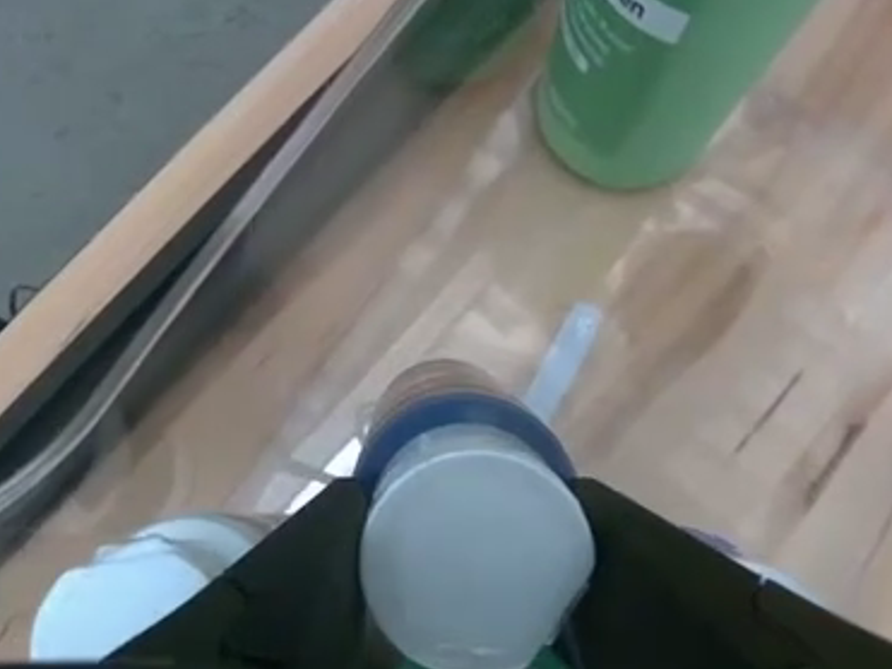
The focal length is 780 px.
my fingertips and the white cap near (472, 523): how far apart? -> approximately 0.019 m
